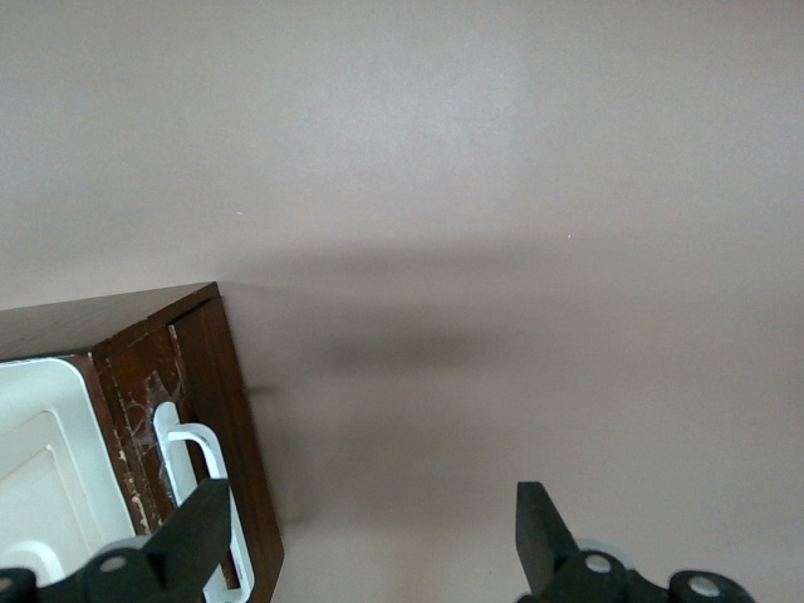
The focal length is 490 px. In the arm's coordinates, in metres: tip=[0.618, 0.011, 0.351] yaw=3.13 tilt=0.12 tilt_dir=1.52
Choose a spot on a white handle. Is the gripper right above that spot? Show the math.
White handle: pixel (171, 432)
Where the gripper would land: (393, 263)
Offset right in the image ≈ -0.167 m
Offset up in the image ≈ -0.097 m
Image right, in the arm's axes = (cos(yaw), sin(yaw)) = (cos(3.13), sin(3.13)) = (-1.000, 0.012)
Image up, in the arm's axes = (-sin(yaw), cos(yaw)) = (-0.012, -1.000)
Move = offset right × image right + offset up × image up = -0.167 × (-1.000, 0.012) + (-0.097) × (-0.012, -1.000) = (0.168, 0.095) m
New position = tip + move = (0.618, 0.011) + (0.168, 0.095) = (0.786, 0.106) m
Distance to move = √(0.168² + 0.095²) = 0.193 m
Lined up (within 0.02 m)? 0.193 ≥ 0.02, so no
